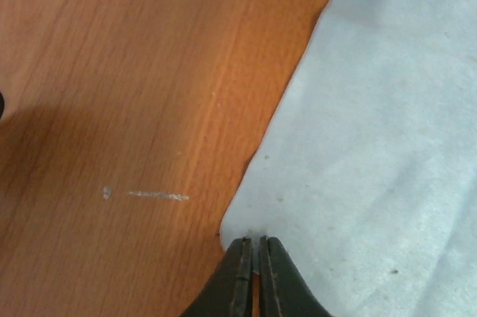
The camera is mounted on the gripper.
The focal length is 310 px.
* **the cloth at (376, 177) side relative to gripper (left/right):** Right.
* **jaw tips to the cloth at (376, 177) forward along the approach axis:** 1.1 cm.
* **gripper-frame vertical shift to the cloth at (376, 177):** 2.2 cm up.
